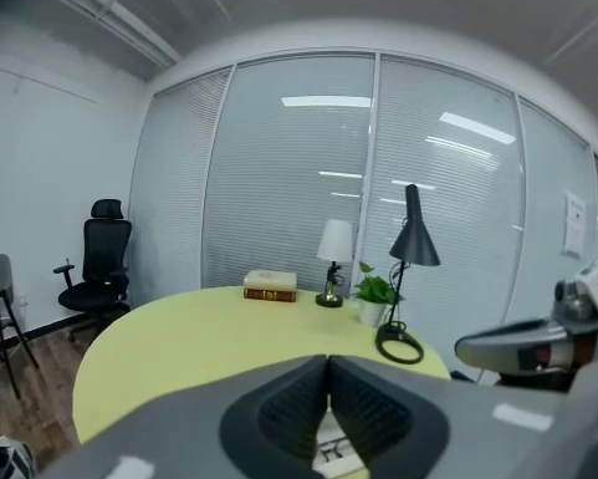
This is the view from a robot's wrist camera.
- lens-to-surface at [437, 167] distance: 899 mm
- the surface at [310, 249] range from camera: 1111 mm
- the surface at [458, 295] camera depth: 844 mm
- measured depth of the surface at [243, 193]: 1240 mm
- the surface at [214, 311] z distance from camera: 614 mm
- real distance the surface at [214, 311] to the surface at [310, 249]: 649 mm
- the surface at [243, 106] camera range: 1258 mm
